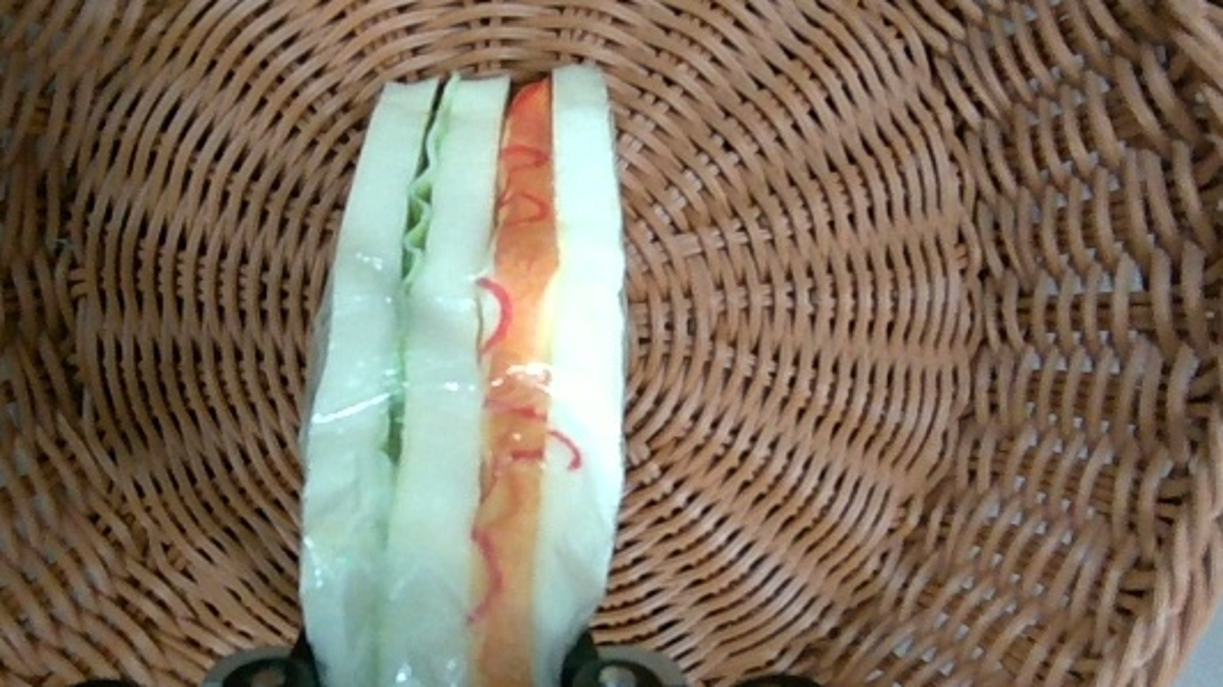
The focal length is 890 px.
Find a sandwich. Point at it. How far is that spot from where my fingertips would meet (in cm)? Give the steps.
Where the fingertips would meet: pixel (457, 619), depth ≈ 16.3 cm
Sandwich: pixel (460, 506), depth ≈ 12.9 cm
Ahead = object depth − fingertip depth = 12.9 − 16.3 = -3.4 cm
Right of the fingertips ≈ 0.3 cm
Down from the fingertips ≈ -2.7 cm
Straight-line distance = √(ahead² + right² + down²) = √((-3.4)² + 0.3² + (-2.7)²) = 4.4 cm
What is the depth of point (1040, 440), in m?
0.199
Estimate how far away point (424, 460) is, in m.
0.132
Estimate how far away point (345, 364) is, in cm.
14.3
